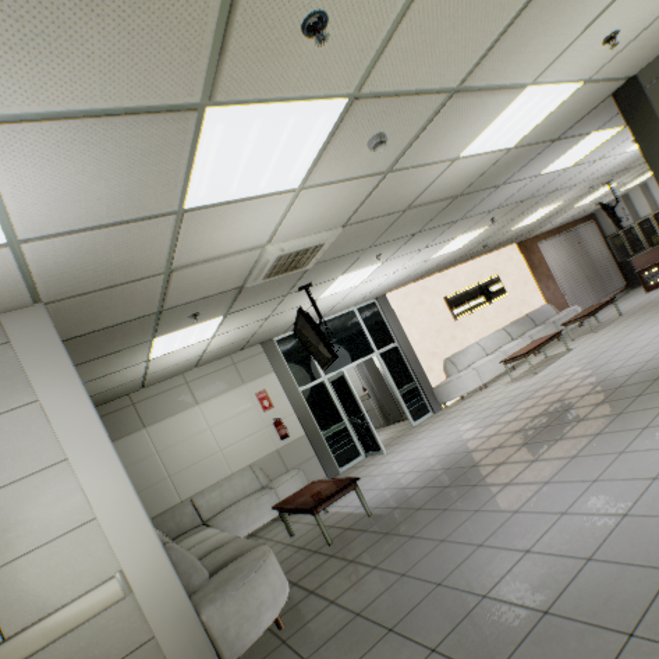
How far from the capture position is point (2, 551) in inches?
122

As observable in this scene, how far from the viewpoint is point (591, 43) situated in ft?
12.4

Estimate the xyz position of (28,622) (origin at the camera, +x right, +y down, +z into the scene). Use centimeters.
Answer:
(-200, 197, 302)

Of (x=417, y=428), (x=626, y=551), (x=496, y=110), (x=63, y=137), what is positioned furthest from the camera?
(x=417, y=428)

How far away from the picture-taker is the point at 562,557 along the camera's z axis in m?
2.70

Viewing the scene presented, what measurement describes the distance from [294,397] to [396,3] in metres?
7.95

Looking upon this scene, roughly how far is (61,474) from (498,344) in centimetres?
1109

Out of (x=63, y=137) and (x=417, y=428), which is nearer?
(x=63, y=137)

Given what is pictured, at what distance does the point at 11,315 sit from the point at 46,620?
2181 mm

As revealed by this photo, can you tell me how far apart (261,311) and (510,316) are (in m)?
8.92

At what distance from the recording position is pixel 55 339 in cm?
365

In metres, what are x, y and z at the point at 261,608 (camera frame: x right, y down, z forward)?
(-0.56, 2.34, 3.62)

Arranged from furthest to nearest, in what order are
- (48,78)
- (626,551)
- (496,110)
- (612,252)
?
1. (612,252)
2. (496,110)
3. (626,551)
4. (48,78)

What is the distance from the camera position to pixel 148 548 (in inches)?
134

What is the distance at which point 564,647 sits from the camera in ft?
6.59

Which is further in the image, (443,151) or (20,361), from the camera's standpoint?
(443,151)

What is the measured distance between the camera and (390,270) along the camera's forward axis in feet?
29.3

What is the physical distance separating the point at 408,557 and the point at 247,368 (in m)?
6.22

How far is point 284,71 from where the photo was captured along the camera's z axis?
251 cm

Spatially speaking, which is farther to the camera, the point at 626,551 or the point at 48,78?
the point at 626,551

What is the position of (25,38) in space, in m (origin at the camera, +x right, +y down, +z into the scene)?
(-1.07, -1.03, 1.79)

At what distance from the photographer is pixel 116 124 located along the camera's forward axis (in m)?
2.35

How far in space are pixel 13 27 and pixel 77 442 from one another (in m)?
2.68
